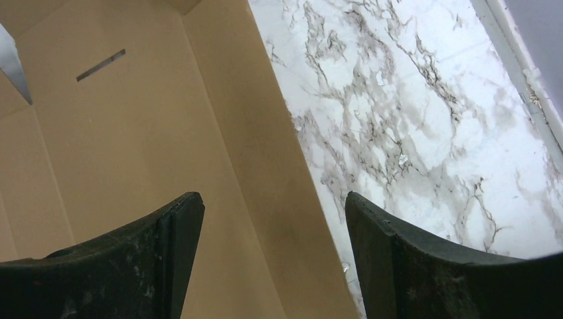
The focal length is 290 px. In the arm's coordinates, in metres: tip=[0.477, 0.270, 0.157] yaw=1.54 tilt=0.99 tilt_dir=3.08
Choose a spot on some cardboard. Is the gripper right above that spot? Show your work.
Cardboard: pixel (168, 125)
Spot straight below the gripper: (272, 197)
Offset right in the image ≈ -0.084 m
Offset up in the image ≈ 0.057 m
Image right, in the arm's axes = (cos(yaw), sin(yaw)) = (cos(1.54), sin(1.54)) = (0.031, 1.000)
Image up, in the arm's axes = (-sin(yaw), cos(yaw)) = (-1.000, 0.031)
Move = offset right × image right + offset up × image up = -0.084 × (0.031, 1.000) + 0.057 × (-1.000, 0.031) = (-0.060, -0.082) m
Goal = tip + move = (0.477, 0.270) + (-0.060, -0.082) = (0.417, 0.188) m
Distance to move = √((-0.060)² + (-0.082)²) = 0.102 m
Lined up (within 0.02 m)? 0.102 ≥ 0.02, so no
